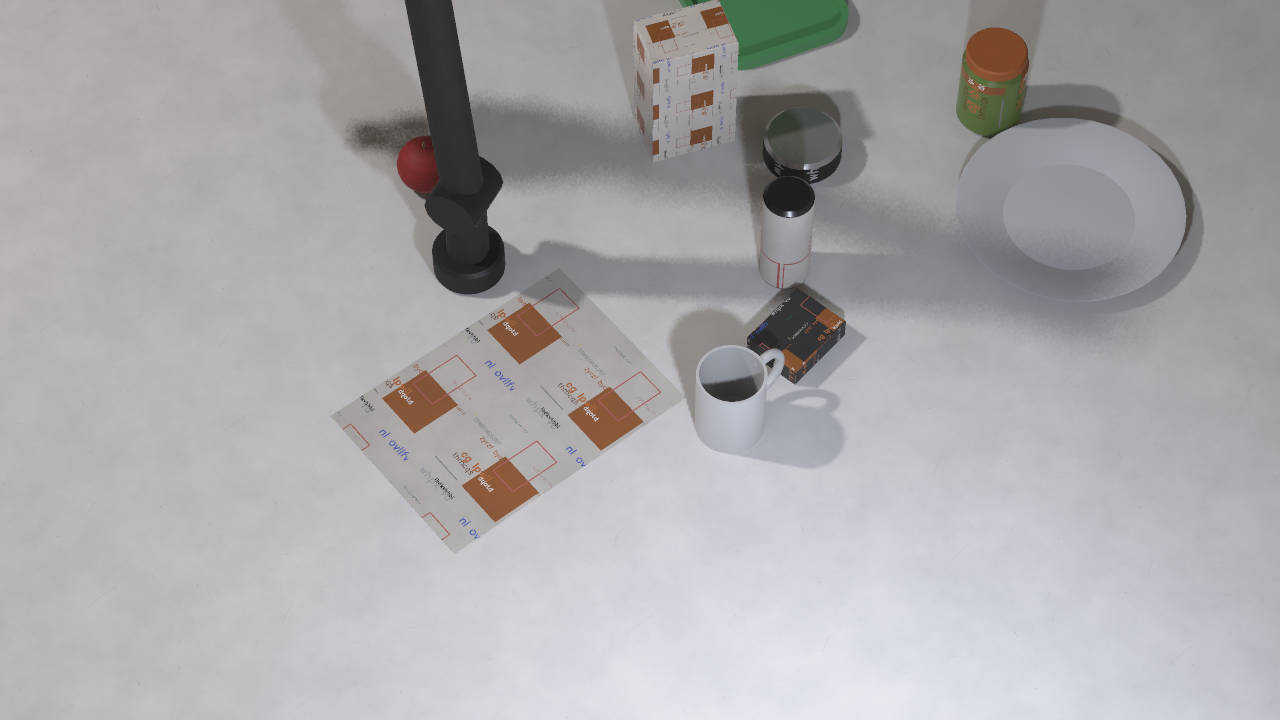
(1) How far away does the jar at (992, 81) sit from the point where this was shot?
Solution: 3.4 m.
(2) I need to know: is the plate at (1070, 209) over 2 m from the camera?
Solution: Yes.
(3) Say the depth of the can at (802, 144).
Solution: 3.4 m.
